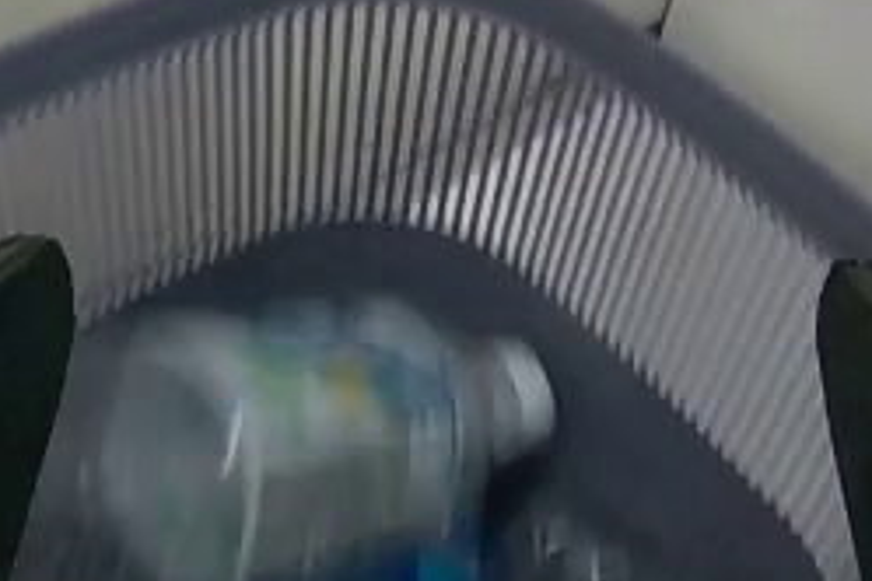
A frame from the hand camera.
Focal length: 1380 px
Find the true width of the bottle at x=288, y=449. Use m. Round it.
0.08 meters

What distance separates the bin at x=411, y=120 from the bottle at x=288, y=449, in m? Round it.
0.10 meters

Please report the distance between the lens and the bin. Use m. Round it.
0.42 meters

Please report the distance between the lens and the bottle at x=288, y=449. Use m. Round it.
0.39 meters

